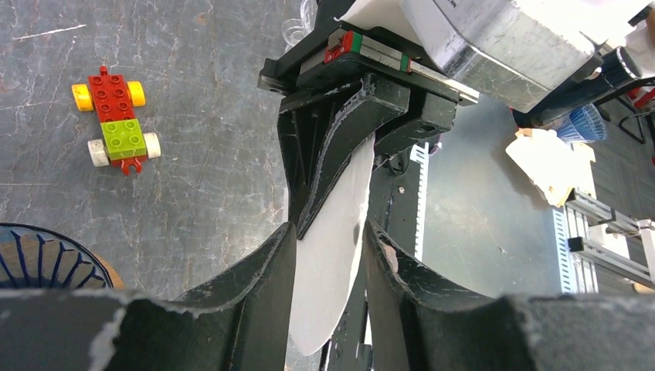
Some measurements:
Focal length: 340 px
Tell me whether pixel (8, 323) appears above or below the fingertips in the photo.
below
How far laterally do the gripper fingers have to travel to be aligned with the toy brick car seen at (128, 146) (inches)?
7.6 in left
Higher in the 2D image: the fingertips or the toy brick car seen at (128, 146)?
the toy brick car seen at (128, 146)
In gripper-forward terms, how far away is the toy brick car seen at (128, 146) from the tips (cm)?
15.3 cm
